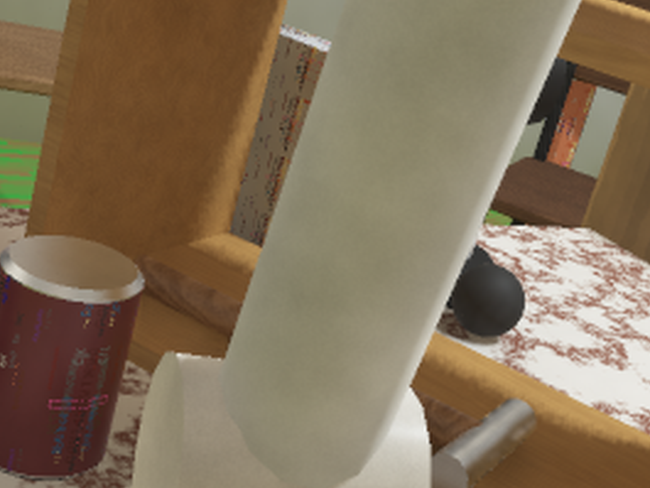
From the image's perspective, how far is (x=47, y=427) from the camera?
1.986 feet

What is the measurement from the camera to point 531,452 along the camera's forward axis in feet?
2.507

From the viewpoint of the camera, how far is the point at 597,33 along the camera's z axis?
59.9cm

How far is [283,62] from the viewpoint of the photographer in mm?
956

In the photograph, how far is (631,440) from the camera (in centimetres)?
82.0

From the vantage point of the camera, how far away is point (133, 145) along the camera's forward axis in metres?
0.835

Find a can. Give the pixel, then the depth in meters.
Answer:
(52, 356), 0.591 meters
